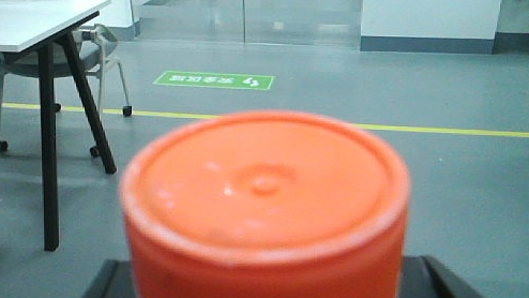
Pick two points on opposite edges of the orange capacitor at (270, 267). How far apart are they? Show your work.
Physical size ≈ 4.0 cm
Edge pixels: (132, 267), (402, 267)
Size in pixels = 402 − 132 = 270 px
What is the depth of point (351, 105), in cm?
296.2
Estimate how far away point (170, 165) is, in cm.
8.4
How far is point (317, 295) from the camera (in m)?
0.07
